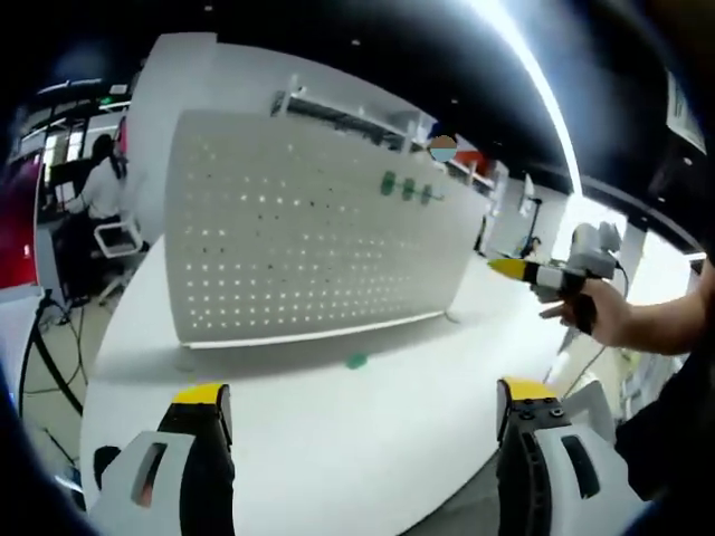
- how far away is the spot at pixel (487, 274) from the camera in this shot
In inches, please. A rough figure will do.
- 54in
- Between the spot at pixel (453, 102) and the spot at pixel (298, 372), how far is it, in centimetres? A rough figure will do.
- 373cm
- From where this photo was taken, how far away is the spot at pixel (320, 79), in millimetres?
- 2153mm
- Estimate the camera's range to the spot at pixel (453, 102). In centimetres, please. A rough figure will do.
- 259cm
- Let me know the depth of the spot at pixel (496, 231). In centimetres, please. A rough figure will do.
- 473cm
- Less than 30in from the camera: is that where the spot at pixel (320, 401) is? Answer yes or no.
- yes
